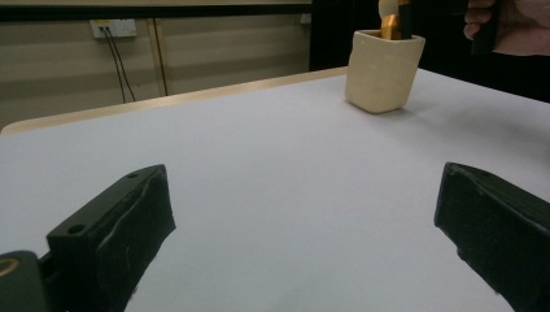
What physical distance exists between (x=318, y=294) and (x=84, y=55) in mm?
1422

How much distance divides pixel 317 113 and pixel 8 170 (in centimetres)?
37.0

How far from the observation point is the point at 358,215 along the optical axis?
248 millimetres

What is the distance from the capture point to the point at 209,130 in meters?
0.368

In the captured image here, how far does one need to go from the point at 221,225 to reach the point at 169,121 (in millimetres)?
210

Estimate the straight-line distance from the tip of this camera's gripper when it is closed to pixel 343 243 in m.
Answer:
0.131

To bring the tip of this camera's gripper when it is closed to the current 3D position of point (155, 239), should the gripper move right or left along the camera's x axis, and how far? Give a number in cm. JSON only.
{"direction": "left", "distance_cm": 4.6}

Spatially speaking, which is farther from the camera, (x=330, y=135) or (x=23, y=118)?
(x=23, y=118)

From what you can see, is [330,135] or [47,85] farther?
[47,85]

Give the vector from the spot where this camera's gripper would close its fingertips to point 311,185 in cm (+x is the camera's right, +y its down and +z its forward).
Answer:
(2.7, 2.1, 16.8)

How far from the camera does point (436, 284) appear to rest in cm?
19.5

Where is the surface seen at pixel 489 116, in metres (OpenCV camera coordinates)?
(0.344, -0.064, 0.448)

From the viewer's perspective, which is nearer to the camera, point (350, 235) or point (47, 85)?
point (350, 235)

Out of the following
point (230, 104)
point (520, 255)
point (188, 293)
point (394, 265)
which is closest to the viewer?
point (520, 255)

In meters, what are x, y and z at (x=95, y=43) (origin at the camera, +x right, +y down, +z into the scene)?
(-0.774, -0.485, 1.200)

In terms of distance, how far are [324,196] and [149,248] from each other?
0.669 feet

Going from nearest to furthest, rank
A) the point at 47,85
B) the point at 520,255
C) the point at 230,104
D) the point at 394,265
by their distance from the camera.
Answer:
the point at 520,255, the point at 394,265, the point at 230,104, the point at 47,85

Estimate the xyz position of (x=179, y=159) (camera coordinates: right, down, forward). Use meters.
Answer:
(-0.105, 0.003, 0.310)

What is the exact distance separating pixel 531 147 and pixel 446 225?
398 millimetres

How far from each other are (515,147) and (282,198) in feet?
1.079

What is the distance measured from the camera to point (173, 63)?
1446 millimetres

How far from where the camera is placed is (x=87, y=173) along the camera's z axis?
28.1cm

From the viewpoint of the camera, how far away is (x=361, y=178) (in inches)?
11.56

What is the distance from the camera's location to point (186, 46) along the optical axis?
56.74 inches

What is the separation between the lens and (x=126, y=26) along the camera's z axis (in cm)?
122.7

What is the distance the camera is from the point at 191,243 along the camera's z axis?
0.706 ft

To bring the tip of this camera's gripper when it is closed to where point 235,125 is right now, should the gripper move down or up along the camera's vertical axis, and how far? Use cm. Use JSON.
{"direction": "up", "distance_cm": 5.0}
